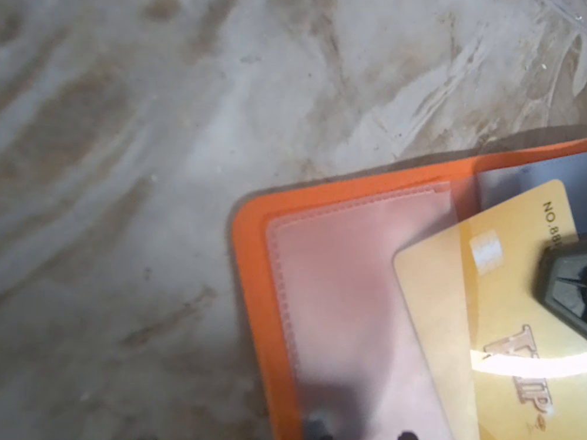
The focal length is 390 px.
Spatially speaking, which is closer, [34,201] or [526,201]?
[34,201]

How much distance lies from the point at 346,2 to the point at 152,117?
52 millimetres

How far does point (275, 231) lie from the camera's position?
0.296 ft

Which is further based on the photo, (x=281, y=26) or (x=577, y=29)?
(x=577, y=29)

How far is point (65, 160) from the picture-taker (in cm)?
7.8

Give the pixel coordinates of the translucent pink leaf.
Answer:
(348, 304)

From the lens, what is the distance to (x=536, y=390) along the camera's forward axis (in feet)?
0.348

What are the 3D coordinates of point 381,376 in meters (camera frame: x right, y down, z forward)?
(0.023, 0.038, 0.099)

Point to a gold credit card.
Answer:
(530, 426)

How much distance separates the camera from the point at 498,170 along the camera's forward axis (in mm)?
109

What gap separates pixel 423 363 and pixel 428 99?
0.226ft

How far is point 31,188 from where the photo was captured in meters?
0.076

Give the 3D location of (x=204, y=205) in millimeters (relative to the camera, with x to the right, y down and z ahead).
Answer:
(-17, -2, 86)

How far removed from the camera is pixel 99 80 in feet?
0.260

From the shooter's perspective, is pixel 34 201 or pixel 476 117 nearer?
pixel 34 201

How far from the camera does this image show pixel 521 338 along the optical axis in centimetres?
10.5

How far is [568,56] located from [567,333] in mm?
96

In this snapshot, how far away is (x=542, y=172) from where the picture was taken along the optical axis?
110 mm
